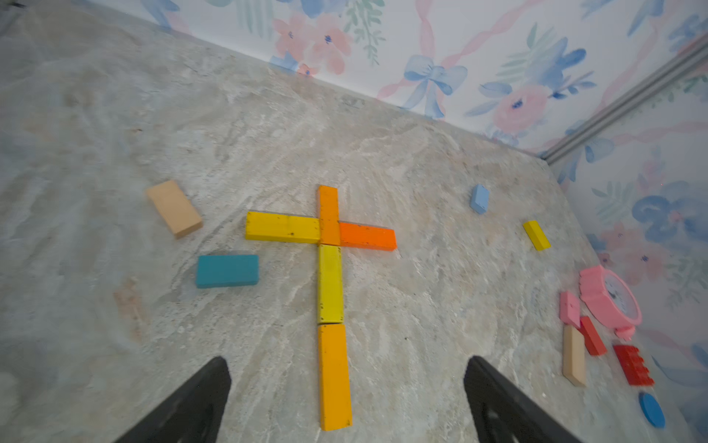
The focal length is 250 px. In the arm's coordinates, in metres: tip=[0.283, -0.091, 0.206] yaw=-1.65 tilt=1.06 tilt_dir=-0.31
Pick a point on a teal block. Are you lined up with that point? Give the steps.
Teal block: pixel (226, 271)
Going straight down, the gripper lands at: (276, 377)
Error right in the picture ≈ -0.067 m
Error up in the picture ≈ 0.089 m
Picture right, in the arm's axes = (cos(yaw), sin(yaw)) = (cos(-1.65), sin(-1.65)) = (-0.079, -0.997)
Picture up, in the arm's axes = (-sin(yaw), cos(yaw)) = (0.997, -0.079)
Move = error right × picture right + error up × picture up = -0.067 × (-0.079, -0.997) + 0.089 × (0.997, -0.079) = (0.094, 0.060) m
Target = tip + move = (0.283, -0.091) + (0.094, 0.060) = (0.377, -0.031) m
Length of the move = √(0.094² + 0.060²) = 0.112 m
Lined up (within 0.02 m)? 0.112 ≥ 0.02, so no
